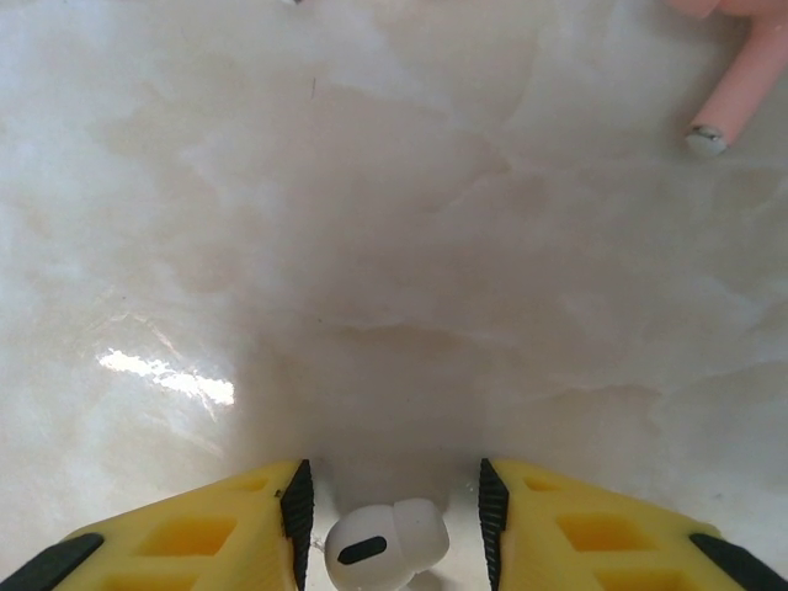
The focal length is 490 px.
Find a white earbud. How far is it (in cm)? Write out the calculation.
Pixel: (378, 544)
Endpoints: (325, 557), (447, 537)
Size in pixels = sqrt((447 - 325)**2 + (557 - 537)**2) = 124 px
True size ~ 2.3 cm
Distance from the camera = focal length * true size / size in pixels = 490 * 2.3 / 124 = 9.1 cm
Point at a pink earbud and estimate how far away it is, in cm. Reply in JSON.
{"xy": [743, 89], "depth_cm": 6.6}
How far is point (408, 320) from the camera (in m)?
0.085
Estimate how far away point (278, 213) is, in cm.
8.0
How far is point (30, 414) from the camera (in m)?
0.093
